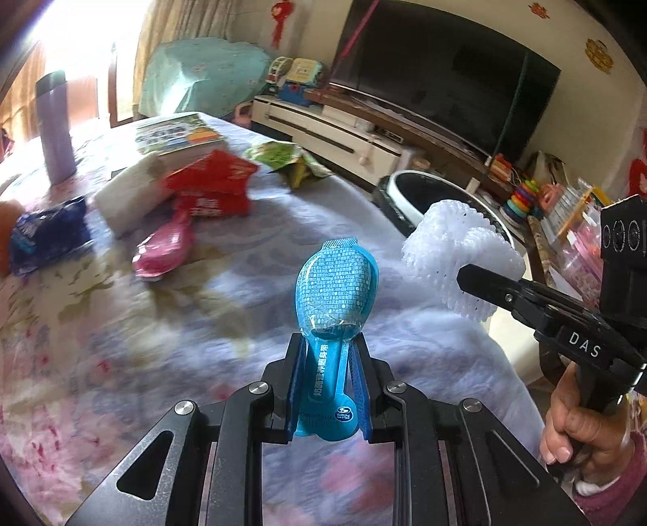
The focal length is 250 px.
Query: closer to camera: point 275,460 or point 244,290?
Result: Point 275,460
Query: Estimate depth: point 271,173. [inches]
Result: 10.4 inches
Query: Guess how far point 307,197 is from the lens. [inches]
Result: 9.8 inches
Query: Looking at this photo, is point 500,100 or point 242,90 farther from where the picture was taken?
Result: Point 242,90
